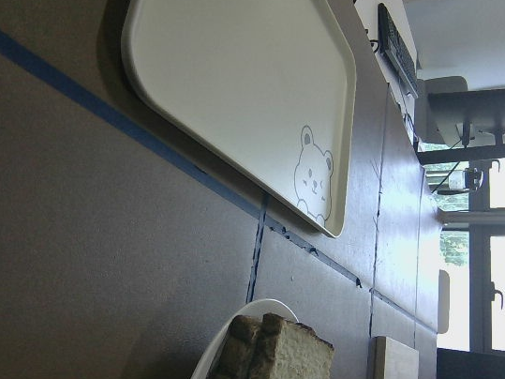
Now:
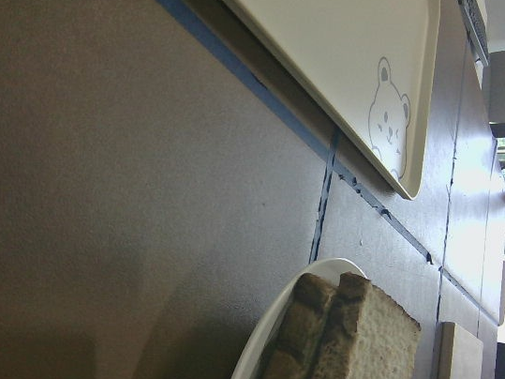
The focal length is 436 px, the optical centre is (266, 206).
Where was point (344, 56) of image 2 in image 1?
[270, 133]
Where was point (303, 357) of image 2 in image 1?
[237, 378]
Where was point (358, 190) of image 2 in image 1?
[287, 237]
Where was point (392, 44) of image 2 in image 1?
[313, 112]
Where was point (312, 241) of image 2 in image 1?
[248, 284]
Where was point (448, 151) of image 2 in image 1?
[373, 187]
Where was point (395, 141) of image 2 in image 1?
[320, 190]
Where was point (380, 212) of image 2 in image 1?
[309, 251]
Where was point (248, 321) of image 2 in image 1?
[197, 352]
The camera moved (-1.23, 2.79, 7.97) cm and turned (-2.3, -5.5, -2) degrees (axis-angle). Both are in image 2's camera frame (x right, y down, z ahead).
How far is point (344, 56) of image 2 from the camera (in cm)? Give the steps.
Match in image 1: (270, 133)
Lens distortion: small
Without the rotation = (270, 133) rotated by (2.3, 5.5, 2) degrees = (315, 115)
Disparity in y = 115 - 56 = 59 px
Pixels from centre = 115 - 206 = -91 px
Depth = (focal length · move down - pixels from centre · move ahead) / disparity = (436 · 2.79 - (-91) · 7.97) / 59 = (1216.44 - (-725.27)) / 59 = 1941.71 / 59 = 32.9 cm
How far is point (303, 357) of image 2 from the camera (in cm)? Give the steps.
Match in image 1: (237, 378)
Lens distortion: small
Without the rotation = (237, 378) rotated by (2.3, 5.5, 2) degrees = (273, 357)
Disparity in x = 273 - 303 = -30 px
Pixels from centre = 273 - 266 = 7 px
Depth = (focal length · move right - pixels from centre · move ahead) / disparity = (436 · (-1.23) - 7 · 7.97) / (-30) = (-536.28 - 55.79) / (-30) = -592.07 / (-30) = 19.7 cm
